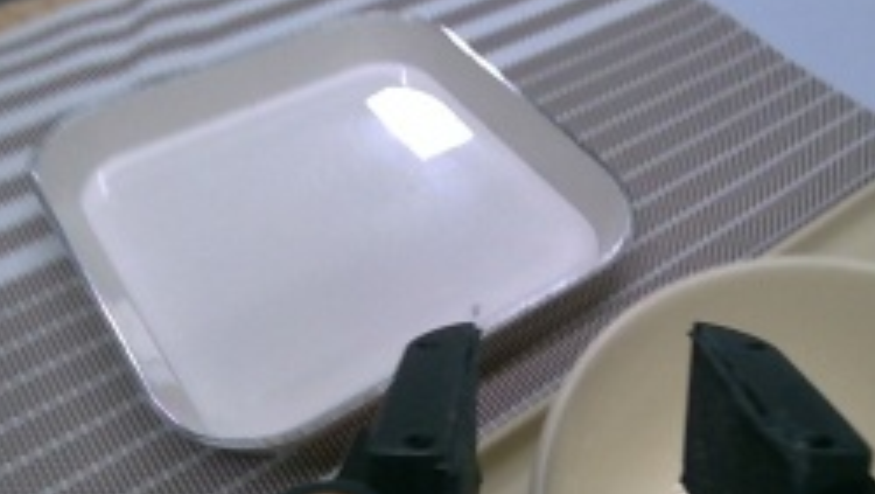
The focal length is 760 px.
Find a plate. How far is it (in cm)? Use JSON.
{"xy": [320, 201], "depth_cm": 25.1}
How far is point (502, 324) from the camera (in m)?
0.214
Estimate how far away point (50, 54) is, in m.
0.294
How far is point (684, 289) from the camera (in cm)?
14.9
